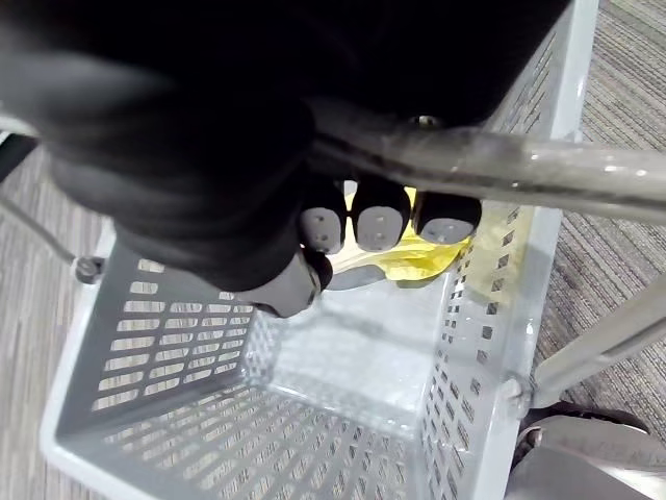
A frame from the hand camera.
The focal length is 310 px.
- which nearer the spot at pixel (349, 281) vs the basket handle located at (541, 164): the basket handle located at (541, 164)
